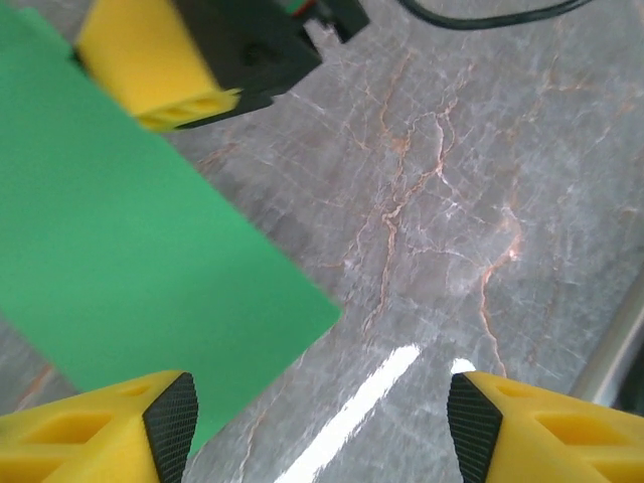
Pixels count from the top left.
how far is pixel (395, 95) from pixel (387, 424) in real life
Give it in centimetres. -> 18.0 centimetres
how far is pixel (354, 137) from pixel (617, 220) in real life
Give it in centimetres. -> 19.6 centimetres
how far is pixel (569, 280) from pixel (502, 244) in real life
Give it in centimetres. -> 5.2 centimetres
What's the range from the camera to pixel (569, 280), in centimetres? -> 24.1 centimetres
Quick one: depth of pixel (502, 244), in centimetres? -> 23.2 centimetres
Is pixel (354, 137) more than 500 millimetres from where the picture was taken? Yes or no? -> no
